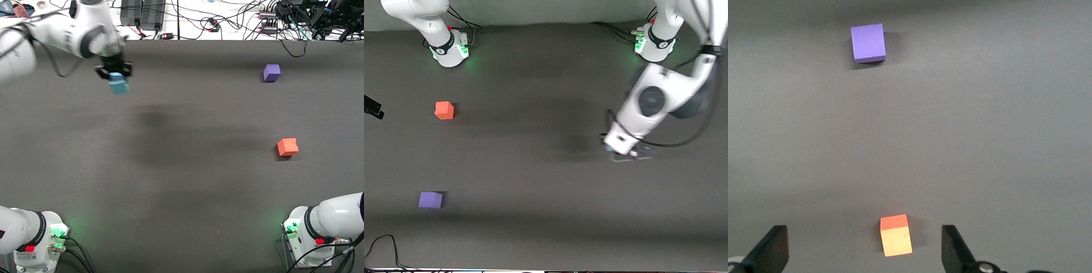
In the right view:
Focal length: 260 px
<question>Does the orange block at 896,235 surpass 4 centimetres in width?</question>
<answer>yes</answer>
